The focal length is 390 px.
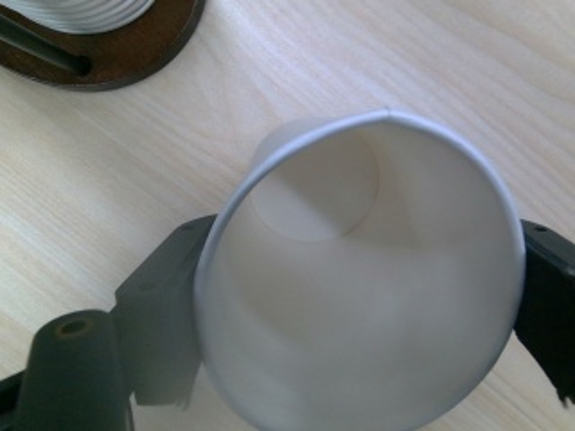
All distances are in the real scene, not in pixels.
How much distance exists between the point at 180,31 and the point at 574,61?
183 millimetres

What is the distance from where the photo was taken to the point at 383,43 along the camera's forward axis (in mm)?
176

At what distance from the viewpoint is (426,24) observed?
0.17 metres

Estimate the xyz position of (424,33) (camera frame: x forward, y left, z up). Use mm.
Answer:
(176, -64, 85)

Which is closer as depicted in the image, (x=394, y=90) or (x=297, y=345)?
(x=297, y=345)

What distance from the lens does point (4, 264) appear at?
0.19 m

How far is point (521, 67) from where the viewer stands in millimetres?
177

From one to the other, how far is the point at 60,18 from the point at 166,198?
7.8 centimetres

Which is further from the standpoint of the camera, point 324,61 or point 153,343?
point 324,61

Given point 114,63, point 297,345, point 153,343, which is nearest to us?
point 153,343

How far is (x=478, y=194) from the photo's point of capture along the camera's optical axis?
7.9cm

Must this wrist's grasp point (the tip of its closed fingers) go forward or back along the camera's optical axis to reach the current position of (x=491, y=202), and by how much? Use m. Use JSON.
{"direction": "back", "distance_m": 0.035}

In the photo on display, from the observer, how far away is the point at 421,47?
176mm

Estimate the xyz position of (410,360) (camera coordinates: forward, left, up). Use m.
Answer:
(0.092, -0.030, -0.035)

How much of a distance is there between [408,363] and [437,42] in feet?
0.49

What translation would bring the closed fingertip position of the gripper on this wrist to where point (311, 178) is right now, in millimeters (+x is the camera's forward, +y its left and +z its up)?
(67, 8, 23)

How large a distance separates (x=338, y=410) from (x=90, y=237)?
0.14 metres

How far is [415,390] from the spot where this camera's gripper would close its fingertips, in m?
0.04

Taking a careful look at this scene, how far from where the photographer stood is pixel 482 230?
0.08 metres

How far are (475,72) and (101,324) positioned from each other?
0.18 m

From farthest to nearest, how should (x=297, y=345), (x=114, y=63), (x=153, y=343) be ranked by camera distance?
(x=114, y=63) > (x=297, y=345) > (x=153, y=343)

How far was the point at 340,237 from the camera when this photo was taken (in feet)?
0.58

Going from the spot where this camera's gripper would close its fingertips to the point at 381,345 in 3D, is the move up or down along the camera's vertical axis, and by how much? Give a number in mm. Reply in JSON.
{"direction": "down", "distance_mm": 27}

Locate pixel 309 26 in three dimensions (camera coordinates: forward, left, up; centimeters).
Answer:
(17.6, -1.0, 8.6)

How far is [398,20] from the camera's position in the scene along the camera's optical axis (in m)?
0.17

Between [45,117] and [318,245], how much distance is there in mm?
132

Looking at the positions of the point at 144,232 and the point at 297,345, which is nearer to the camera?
the point at 297,345
